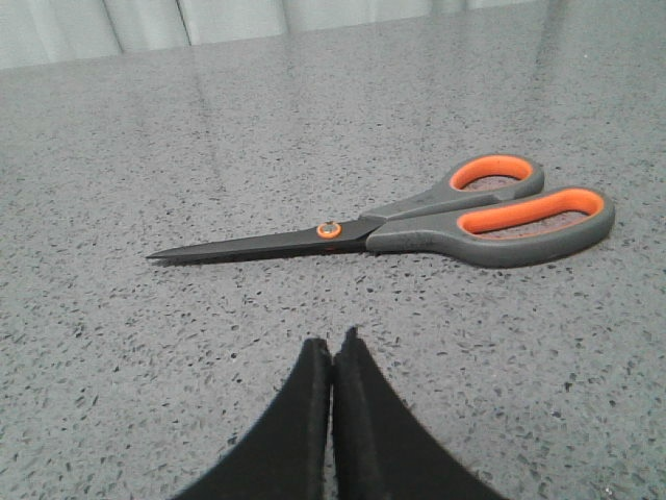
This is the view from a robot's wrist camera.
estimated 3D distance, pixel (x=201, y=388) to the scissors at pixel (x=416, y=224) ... 0.11 m
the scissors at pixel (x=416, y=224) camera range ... 0.22 m
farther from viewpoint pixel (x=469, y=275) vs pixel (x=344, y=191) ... Pixel (x=344, y=191)
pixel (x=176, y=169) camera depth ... 0.31 m
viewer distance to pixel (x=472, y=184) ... 0.26 m
